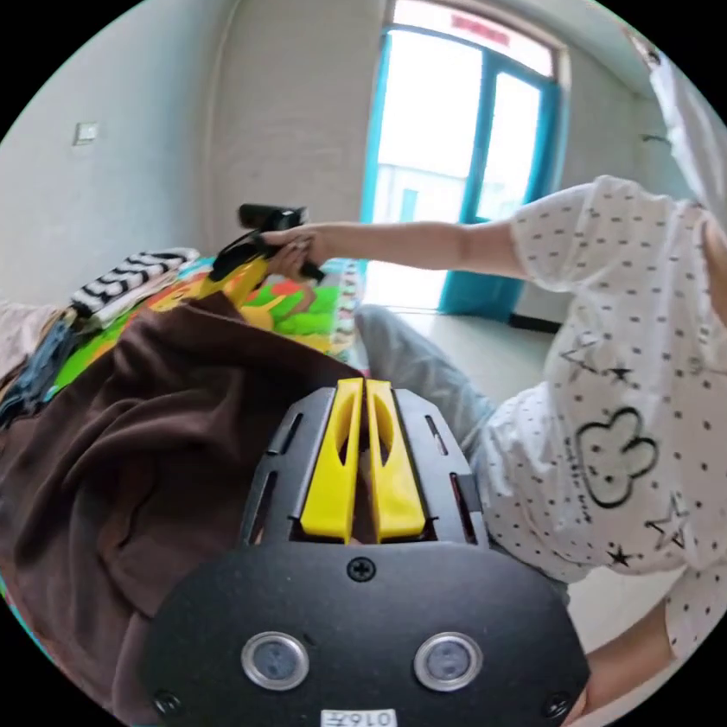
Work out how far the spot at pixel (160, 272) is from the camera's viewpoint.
Somewhere near 0.661 m.
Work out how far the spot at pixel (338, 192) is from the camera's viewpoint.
Somewhere near 1.714 m.
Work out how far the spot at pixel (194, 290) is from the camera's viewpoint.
Somewhere near 0.659 m.
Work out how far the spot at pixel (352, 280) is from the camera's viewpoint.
Somewhere near 0.701 m.
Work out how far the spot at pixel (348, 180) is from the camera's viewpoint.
Somewhere near 1.657 m.
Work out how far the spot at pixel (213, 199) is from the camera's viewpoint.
Somewhere near 1.632 m.
